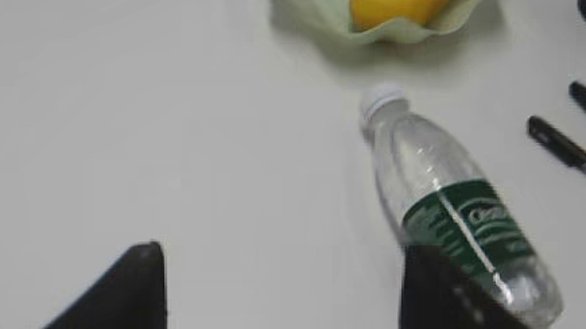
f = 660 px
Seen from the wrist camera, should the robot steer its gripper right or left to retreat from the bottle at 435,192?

left

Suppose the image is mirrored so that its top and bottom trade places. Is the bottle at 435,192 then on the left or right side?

right

